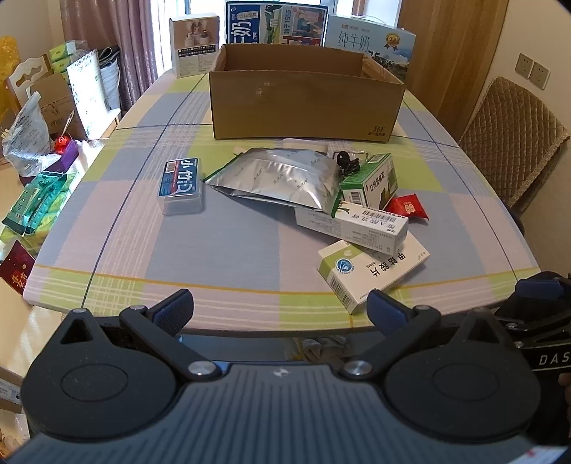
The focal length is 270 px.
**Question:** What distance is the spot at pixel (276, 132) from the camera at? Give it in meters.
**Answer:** 0.458 m

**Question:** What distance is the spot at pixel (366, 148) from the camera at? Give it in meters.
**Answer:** 0.469 m

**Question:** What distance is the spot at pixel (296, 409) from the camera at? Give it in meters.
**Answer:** 0.046 m

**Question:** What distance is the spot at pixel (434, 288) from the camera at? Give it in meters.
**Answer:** 0.284 m

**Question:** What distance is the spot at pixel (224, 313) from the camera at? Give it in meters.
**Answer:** 0.252 m

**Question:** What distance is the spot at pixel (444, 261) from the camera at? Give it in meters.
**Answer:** 0.311 m

